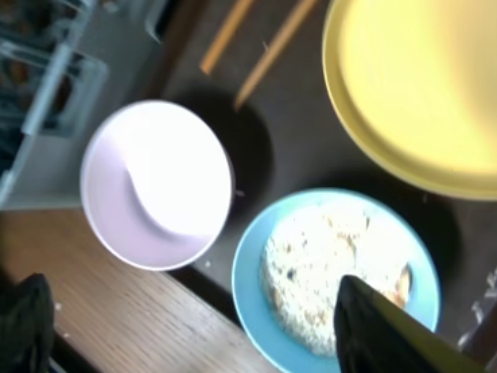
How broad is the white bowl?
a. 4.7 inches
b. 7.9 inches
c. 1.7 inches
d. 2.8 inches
a
